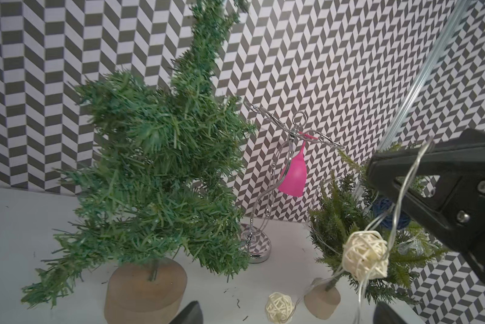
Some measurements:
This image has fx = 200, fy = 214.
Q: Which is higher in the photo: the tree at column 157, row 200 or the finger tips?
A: The tree at column 157, row 200
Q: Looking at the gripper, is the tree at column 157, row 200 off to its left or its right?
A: Left
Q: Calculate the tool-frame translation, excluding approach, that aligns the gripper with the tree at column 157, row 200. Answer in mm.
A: 125 millimetres left; 31 millimetres down
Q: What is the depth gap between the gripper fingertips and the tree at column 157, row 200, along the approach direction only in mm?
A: 134 millimetres
